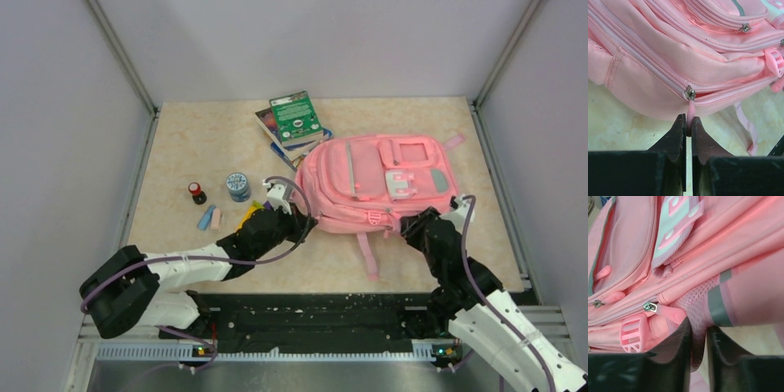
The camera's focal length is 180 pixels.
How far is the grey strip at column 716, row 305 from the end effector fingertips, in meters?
About 0.040 meters.
